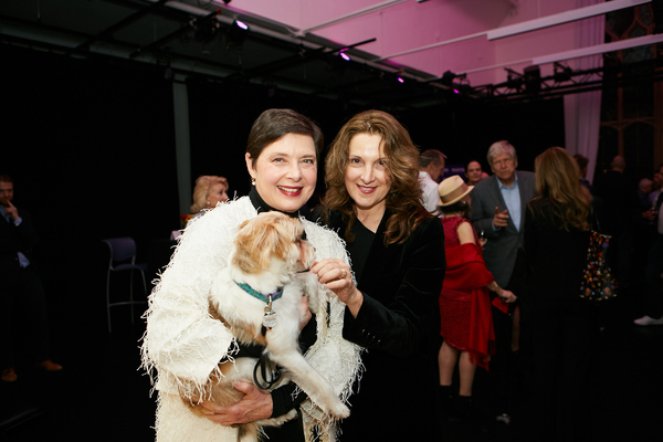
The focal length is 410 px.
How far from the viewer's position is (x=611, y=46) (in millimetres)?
7355

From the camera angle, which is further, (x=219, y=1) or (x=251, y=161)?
(x=219, y=1)

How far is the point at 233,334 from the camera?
133 cm

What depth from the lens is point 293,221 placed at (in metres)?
1.37

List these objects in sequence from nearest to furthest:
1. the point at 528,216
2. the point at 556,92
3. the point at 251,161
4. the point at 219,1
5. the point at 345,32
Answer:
the point at 251,161 → the point at 528,216 → the point at 219,1 → the point at 345,32 → the point at 556,92

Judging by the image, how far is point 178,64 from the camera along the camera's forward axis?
9266 millimetres

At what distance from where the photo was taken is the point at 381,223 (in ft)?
5.50

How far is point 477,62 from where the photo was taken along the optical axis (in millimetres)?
13602

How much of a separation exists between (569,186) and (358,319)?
2.42 meters

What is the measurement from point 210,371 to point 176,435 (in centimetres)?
36

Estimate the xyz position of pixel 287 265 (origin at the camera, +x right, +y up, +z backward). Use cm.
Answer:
(-14, -15, -136)

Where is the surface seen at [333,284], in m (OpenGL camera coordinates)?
(0.00, -0.19, -1.23)

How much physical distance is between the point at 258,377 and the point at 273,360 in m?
0.09

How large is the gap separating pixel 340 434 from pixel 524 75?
468 inches

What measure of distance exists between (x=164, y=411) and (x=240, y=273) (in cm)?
61

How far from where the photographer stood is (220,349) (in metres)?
1.26

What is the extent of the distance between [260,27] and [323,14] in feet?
6.08

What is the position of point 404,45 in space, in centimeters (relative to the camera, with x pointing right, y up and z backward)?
(195, 464, -1091)

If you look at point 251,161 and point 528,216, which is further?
point 528,216

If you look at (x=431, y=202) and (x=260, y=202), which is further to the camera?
(x=431, y=202)

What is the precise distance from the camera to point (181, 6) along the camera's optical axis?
6.48 m

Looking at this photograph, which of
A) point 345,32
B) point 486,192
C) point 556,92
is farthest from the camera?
point 556,92

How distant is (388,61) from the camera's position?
34.1 feet
